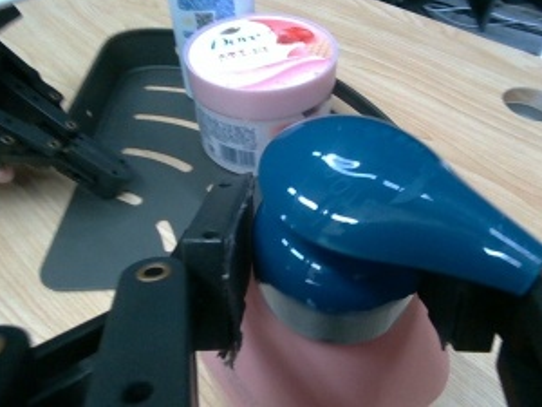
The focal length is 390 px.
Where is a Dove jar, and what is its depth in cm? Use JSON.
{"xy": [261, 58], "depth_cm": 23.7}
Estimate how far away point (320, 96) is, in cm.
23.6
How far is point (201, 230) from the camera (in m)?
0.075
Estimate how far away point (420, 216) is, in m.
0.069
